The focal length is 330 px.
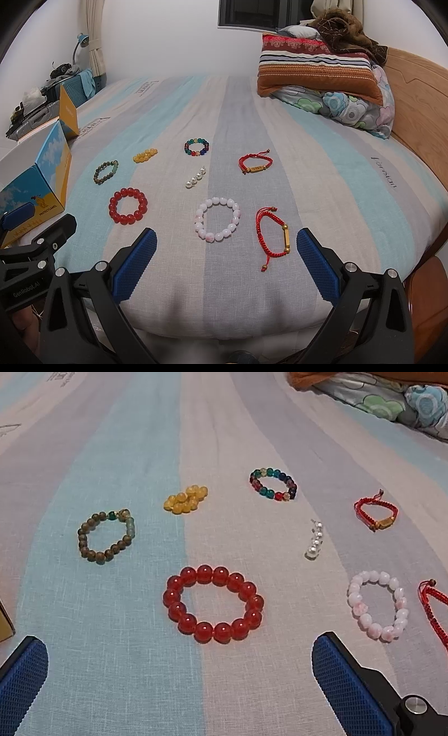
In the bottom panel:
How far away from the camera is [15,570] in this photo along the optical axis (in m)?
0.250

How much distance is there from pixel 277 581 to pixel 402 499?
28.3 centimetres

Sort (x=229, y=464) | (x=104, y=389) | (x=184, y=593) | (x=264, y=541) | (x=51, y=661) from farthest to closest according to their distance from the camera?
(x=104, y=389)
(x=229, y=464)
(x=264, y=541)
(x=184, y=593)
(x=51, y=661)

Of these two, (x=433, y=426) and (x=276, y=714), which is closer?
(x=276, y=714)

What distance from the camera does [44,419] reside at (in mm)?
554

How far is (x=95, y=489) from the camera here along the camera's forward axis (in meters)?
0.354

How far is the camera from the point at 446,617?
0.269 m

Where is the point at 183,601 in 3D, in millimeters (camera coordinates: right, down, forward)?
(-32, 37, 255)

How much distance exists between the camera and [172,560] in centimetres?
28.3

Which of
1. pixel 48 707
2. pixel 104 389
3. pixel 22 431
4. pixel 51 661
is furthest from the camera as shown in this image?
pixel 104 389

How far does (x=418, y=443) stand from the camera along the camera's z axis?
2.271 ft

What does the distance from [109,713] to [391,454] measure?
64.3 cm

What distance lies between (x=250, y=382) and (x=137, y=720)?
90.7 centimetres

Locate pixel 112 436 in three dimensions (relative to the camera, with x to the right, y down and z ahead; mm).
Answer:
(-178, -192, 486)

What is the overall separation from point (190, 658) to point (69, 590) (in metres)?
0.115

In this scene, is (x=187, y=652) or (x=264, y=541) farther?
(x=264, y=541)

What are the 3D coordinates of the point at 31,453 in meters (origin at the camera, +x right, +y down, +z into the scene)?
(-0.292, -0.157, 0.424)

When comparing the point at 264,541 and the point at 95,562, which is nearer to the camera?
the point at 95,562

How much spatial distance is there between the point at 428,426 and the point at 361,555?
28.49 inches

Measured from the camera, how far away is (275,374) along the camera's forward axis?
94.6cm

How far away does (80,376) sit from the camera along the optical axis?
2.664 feet

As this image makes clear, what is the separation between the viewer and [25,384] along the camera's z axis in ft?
2.488

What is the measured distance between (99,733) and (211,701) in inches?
2.95
